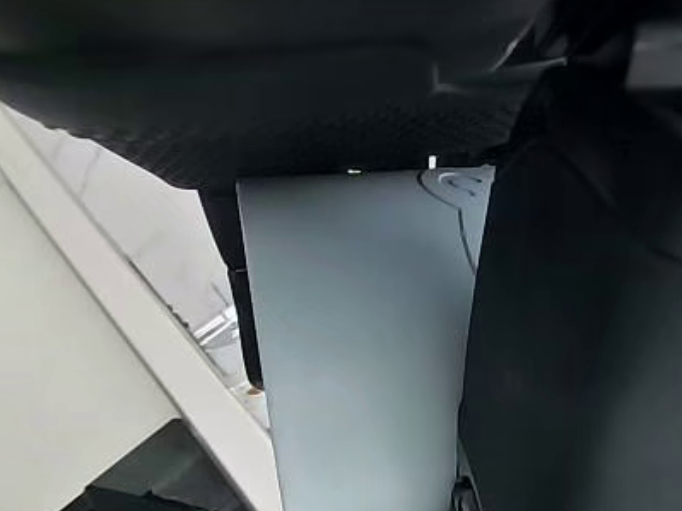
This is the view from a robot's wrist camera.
Which is closer to where the photo was taken from, the spot at pixel (677,412) or the spot at pixel (399,330)? Answer in JSON. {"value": "spot at pixel (677,412)"}
How far is the spot at pixel (496,472) from me, looking through this camera? [millimetres] Answer in JSON. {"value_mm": 67}
Give the 3D distance separating the spot at pixel (399,330) and the spot at pixel (170,134). [millimetres] Answer in JSON. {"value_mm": 42}
How far away from the viewer does the spot at pixel (170,134) sit? [millimetres] Answer in JSON. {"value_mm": 66}
What's the depth of the spot at pixel (296,390) in this frame? [millimetres] Answer in JSON. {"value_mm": 77}
I'd like the distance from the camera to the spot at pixel (58,108). [millimetres] Answer in JSON. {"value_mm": 60}
What's the depth of the spot at pixel (356,508) in this frame? [millimetres] Answer in JSON. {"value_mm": 79}
From the spot at pixel (296,390), how far is the spot at pixel (58,108)? [millimetres] Answer in JSON. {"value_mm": 47}
